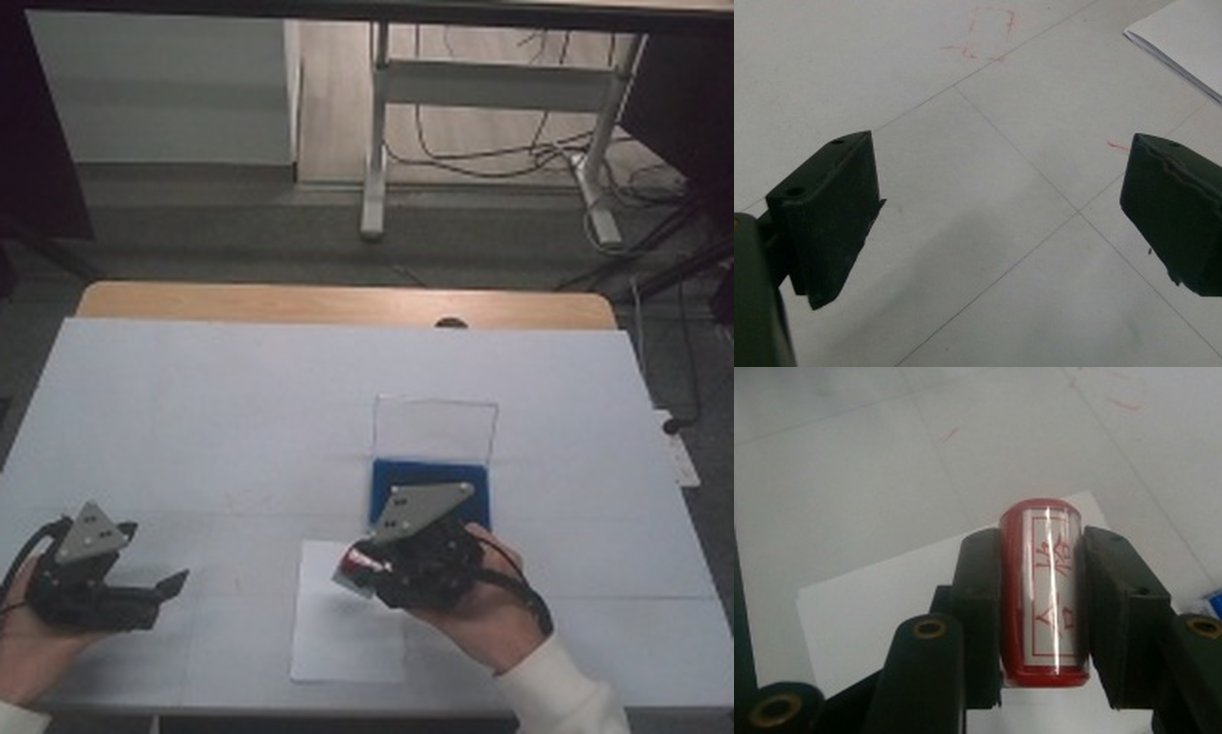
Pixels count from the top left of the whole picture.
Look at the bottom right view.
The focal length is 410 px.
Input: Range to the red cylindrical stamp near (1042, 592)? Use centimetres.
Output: 9.1 cm
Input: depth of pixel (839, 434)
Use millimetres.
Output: 231 mm
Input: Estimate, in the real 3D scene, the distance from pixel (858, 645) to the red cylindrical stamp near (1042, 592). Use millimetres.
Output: 112 mm
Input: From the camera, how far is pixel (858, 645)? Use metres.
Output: 0.177 m
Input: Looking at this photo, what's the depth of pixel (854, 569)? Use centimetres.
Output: 19.5 cm
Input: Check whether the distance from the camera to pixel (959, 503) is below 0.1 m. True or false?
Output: false
